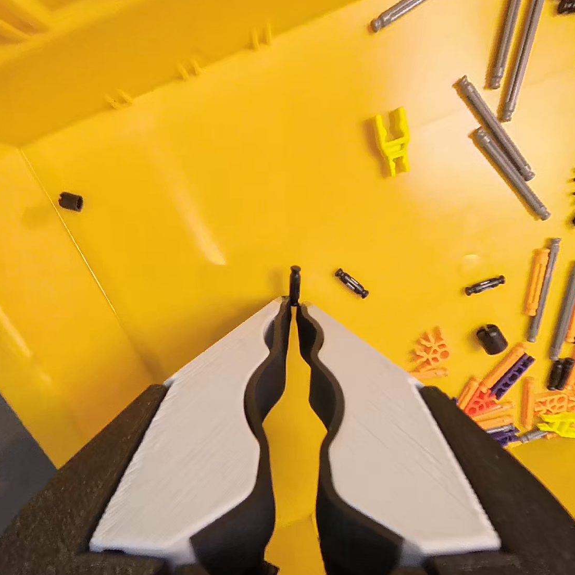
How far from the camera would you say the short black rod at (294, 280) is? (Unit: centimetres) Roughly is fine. 15 centimetres
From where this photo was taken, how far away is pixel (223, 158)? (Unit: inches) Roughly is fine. 6 inches
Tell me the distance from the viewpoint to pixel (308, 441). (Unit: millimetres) 176 millimetres
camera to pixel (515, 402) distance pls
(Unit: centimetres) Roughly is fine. 18 centimetres
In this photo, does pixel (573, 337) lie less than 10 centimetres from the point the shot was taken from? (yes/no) no
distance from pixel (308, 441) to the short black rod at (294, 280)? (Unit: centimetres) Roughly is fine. 8 centimetres
